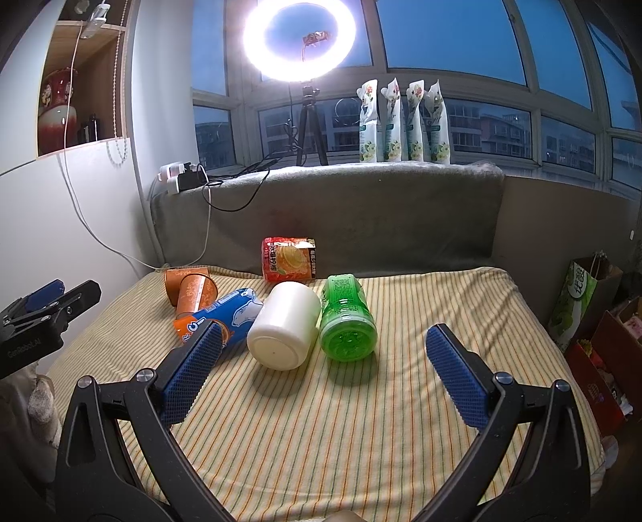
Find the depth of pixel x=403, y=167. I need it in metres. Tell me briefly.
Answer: Around 0.41 meters.
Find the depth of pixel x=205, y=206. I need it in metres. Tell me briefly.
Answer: Around 0.51 meters.
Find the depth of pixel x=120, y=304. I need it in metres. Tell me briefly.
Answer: Around 0.41 meters.
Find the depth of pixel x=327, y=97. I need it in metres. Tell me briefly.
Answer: Around 1.03 meters.
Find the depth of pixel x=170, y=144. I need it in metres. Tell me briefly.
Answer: Around 0.64 meters.
